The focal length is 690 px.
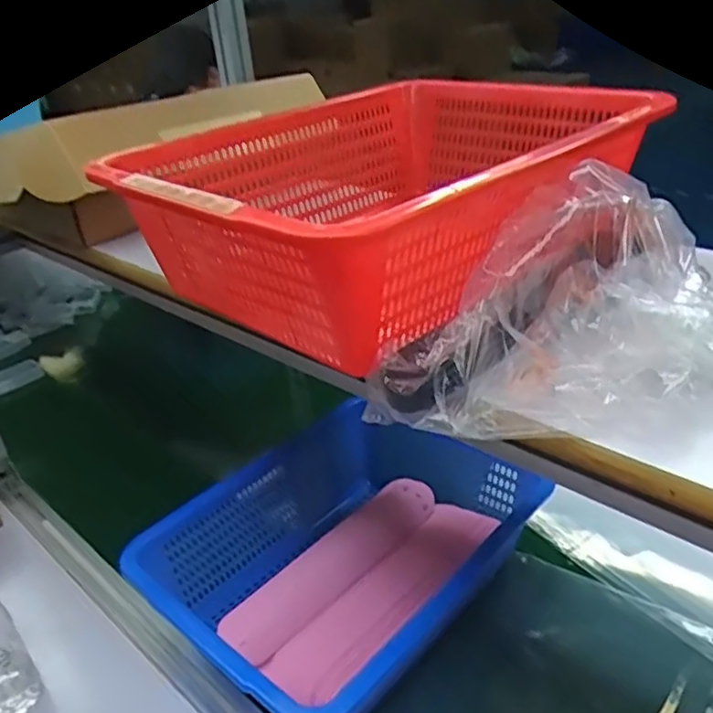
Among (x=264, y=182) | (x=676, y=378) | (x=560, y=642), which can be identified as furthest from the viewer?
(x=560, y=642)

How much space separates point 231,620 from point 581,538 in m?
0.410

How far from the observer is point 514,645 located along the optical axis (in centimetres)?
70.5

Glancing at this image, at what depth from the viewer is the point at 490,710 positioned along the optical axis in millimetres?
650

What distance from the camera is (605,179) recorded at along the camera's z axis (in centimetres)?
43.4

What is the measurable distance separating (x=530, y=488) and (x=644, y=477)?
0.387m

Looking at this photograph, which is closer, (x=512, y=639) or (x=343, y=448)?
(x=512, y=639)

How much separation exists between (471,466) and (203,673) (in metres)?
0.475

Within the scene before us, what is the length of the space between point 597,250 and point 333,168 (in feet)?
1.130

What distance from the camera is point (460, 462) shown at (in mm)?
1018

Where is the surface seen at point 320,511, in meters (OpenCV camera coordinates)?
(-0.046, 0.197, 0.875)

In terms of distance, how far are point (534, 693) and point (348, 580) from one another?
21.2cm

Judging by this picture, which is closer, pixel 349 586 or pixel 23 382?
pixel 349 586

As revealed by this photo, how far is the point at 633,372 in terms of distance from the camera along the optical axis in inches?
15.05

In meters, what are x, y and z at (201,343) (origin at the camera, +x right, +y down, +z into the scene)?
(-0.313, -0.027, 1.393)

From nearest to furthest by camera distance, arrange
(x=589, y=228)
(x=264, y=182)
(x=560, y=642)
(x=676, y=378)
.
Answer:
(x=676, y=378) < (x=589, y=228) < (x=264, y=182) < (x=560, y=642)

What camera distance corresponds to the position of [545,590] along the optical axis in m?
0.757

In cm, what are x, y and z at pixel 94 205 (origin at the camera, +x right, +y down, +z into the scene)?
(-27.6, -16.0, 72.7)

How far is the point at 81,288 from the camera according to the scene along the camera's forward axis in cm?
144.0

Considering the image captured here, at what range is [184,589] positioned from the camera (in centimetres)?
74.1

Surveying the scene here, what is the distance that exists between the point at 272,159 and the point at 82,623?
761 millimetres

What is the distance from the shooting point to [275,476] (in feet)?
2.717
